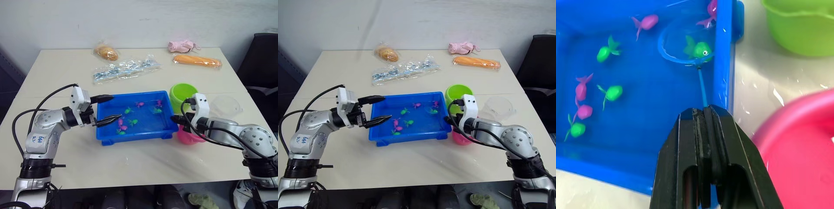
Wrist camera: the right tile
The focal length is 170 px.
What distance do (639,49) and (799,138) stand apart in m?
0.203

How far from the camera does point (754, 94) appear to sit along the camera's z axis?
6.85 inches

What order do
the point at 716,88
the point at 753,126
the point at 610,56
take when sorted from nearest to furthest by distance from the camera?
the point at 716,88 < the point at 753,126 < the point at 610,56

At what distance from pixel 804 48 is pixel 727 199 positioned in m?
0.154

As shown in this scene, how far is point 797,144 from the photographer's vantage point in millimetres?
143

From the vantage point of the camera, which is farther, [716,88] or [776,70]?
[776,70]

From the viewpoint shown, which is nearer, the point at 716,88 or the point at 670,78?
the point at 716,88

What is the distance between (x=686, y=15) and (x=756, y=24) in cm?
8.0

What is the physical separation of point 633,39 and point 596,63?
0.069 meters

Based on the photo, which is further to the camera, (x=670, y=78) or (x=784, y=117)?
(x=670, y=78)

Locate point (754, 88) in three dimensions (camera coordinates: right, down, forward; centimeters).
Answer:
(6.1, -1.5, 17.5)

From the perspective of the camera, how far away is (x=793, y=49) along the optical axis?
0.537 feet

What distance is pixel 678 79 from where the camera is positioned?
0.189 m

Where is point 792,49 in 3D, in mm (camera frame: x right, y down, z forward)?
(95, -52, 164)

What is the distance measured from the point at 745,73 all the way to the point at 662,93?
0.093m

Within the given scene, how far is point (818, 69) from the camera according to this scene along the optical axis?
0.510ft

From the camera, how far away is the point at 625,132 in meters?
0.202

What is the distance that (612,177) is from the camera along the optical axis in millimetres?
122

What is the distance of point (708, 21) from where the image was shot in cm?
18.7

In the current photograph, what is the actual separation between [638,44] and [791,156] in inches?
8.29

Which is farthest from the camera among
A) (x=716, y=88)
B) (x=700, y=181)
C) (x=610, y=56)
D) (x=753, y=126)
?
(x=610, y=56)

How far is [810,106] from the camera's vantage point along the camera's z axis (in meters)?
0.114

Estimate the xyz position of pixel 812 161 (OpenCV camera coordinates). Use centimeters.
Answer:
(9.7, 4.8, 13.9)
